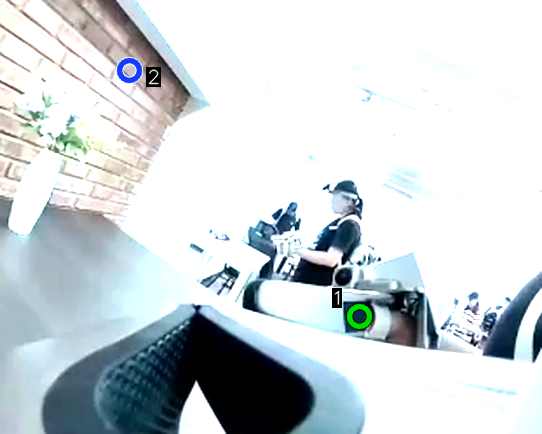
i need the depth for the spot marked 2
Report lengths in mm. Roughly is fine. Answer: ~732 millimetres.
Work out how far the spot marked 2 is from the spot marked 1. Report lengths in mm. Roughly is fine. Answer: ~961 millimetres.
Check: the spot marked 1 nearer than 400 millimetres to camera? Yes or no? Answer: Yes.
